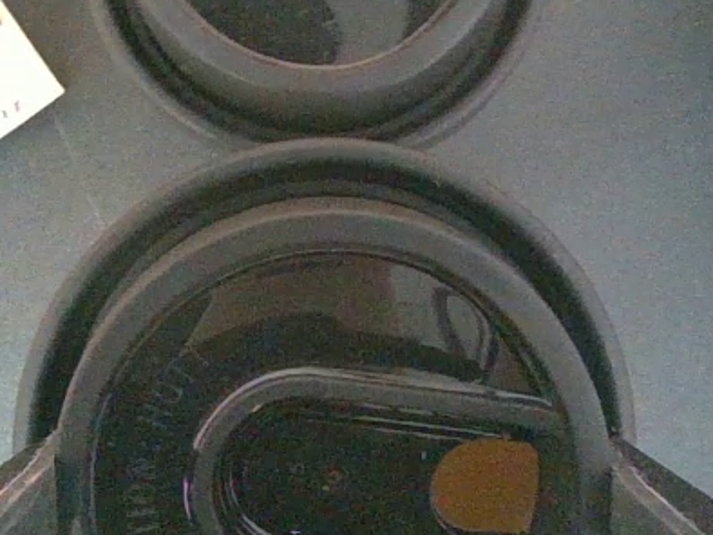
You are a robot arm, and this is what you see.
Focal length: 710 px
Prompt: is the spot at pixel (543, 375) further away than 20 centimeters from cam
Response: No.

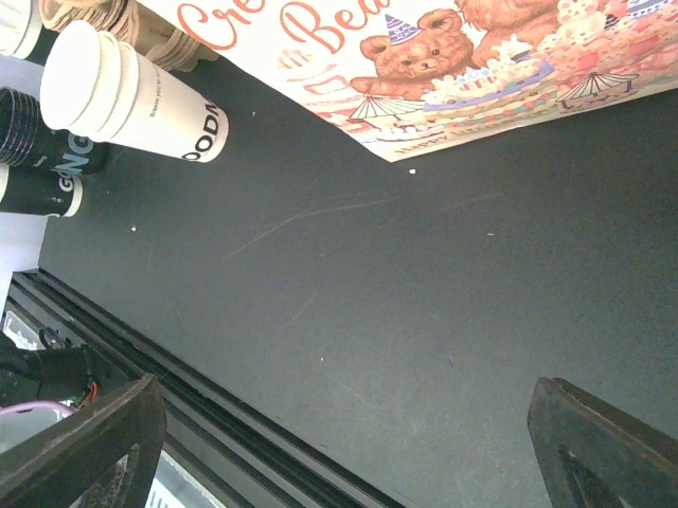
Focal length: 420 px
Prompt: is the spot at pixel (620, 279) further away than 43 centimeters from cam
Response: No.

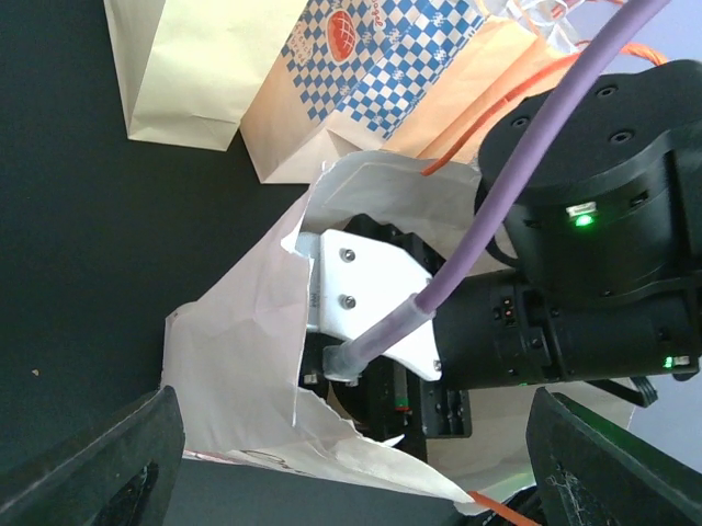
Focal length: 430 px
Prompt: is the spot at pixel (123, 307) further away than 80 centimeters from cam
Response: No.

